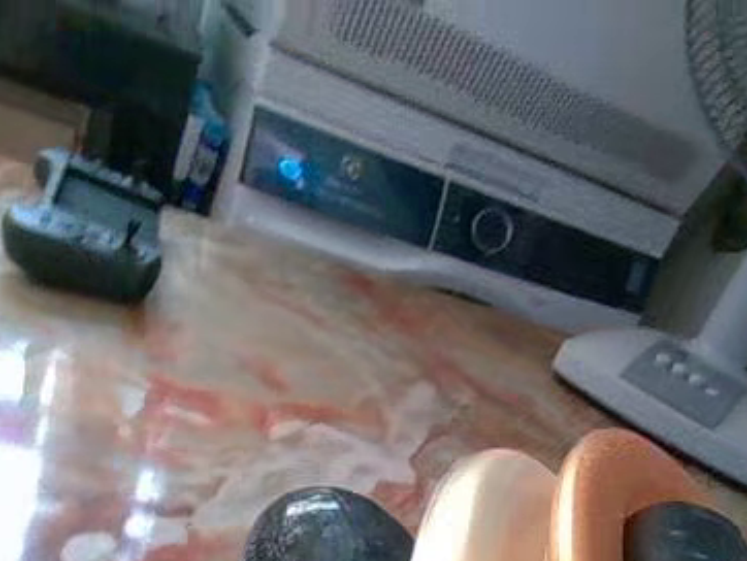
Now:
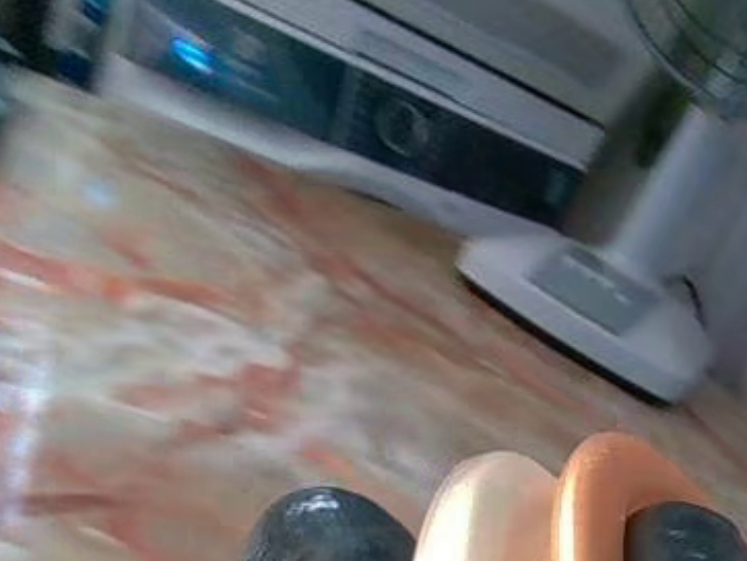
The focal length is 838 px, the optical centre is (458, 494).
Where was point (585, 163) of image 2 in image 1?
[662, 252]
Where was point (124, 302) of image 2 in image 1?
[269, 429]
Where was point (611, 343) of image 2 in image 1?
[703, 435]
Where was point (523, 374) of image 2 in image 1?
hidden
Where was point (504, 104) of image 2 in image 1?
[588, 204]
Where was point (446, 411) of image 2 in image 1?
hidden
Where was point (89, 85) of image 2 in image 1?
[211, 212]
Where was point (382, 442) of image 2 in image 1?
hidden
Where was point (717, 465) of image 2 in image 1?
out of view
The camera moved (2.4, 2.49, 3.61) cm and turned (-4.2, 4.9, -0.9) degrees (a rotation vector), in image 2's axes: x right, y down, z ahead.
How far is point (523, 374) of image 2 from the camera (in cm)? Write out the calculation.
Same point in image 1: hidden, so can't triangulate
Depth ~ 62.3 cm
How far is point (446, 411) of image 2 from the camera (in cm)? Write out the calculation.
Same point in image 1: hidden, so can't triangulate
Depth ~ 49.9 cm
